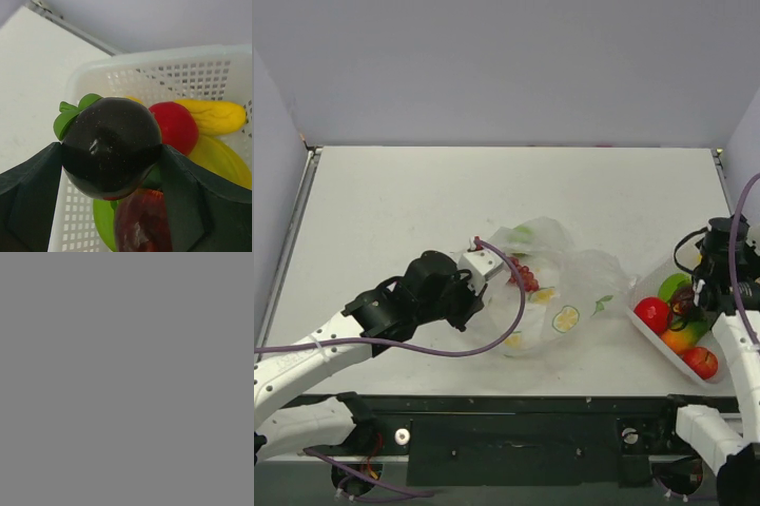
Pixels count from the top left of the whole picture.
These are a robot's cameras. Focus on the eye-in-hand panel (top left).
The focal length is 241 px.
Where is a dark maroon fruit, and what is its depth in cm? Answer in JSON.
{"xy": [110, 144], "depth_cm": 12.4}
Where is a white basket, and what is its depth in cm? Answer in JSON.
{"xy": [192, 69], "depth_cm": 31.7}
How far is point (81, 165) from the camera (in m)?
0.127
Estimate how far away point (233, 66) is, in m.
0.302
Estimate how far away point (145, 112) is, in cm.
14.0
